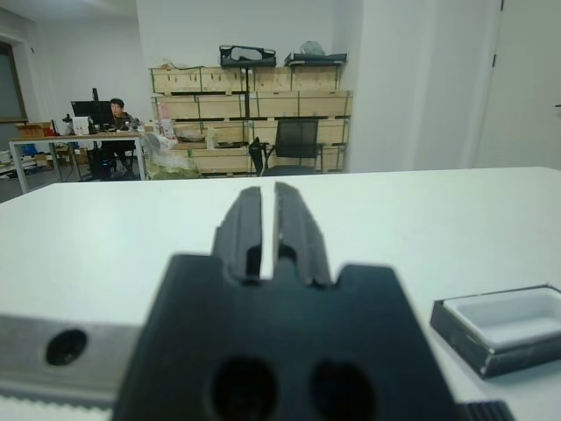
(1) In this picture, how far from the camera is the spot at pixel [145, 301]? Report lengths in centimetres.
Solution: Approx. 22.9 centimetres.
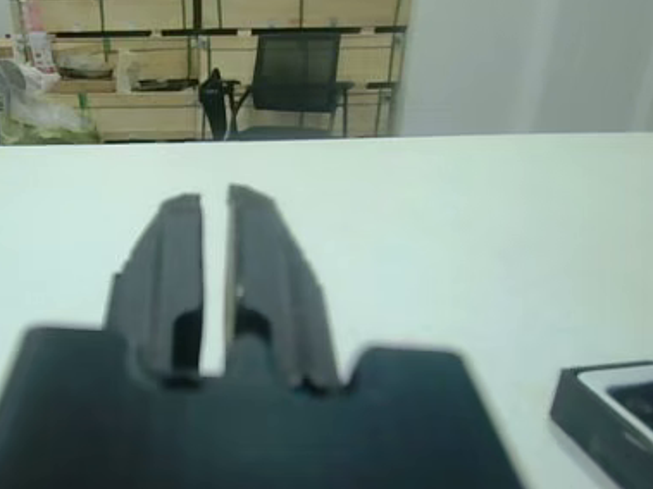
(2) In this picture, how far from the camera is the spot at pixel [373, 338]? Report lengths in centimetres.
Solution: Approx. 25.1 centimetres.
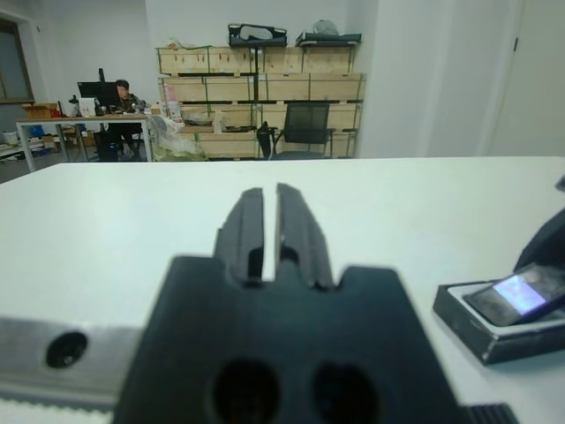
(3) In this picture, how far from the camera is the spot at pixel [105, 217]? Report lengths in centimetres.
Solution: Approx. 36.8 centimetres.
